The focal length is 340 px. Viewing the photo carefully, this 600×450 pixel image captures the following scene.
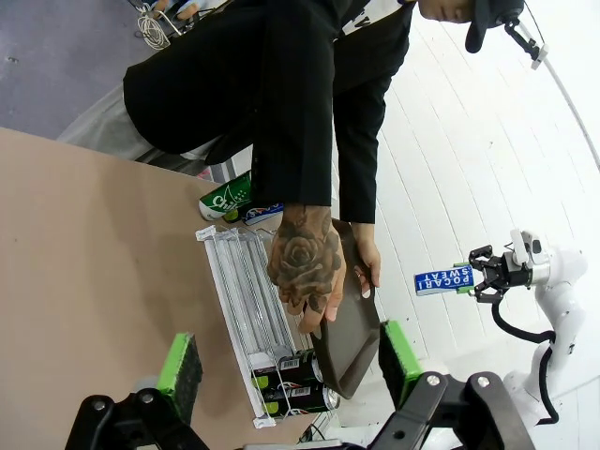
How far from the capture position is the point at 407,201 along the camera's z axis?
2.049 meters

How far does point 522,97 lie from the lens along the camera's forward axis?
5.924 ft

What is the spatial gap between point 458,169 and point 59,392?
2.161 metres

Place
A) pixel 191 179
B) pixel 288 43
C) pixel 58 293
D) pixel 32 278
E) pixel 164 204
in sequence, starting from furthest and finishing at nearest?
pixel 191 179
pixel 164 204
pixel 288 43
pixel 58 293
pixel 32 278

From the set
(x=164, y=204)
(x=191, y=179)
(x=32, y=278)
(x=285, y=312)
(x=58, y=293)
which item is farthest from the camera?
(x=285, y=312)

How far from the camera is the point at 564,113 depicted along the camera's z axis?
66.60 inches

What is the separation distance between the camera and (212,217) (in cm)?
63.6

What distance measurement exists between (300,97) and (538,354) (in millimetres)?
797

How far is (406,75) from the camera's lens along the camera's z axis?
2.104 meters

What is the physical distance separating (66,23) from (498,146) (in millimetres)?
2684

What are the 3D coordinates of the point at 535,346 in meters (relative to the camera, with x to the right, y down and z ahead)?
(1.463, 0.724, 1.655)

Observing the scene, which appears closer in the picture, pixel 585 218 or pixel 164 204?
pixel 164 204

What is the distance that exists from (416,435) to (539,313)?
220.5 cm

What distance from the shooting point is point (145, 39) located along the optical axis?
2010mm

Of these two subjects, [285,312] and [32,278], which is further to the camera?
[285,312]

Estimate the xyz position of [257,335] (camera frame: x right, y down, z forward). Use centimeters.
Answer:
(-8.2, 20.8, 64.6)

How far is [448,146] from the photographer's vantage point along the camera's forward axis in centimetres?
197.5

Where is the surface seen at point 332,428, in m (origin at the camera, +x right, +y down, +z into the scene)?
(0.117, 0.699, 1.050)

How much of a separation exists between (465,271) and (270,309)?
0.429 meters

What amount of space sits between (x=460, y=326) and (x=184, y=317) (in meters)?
1.855

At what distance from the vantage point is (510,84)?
1.837 m

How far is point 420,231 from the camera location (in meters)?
2.007
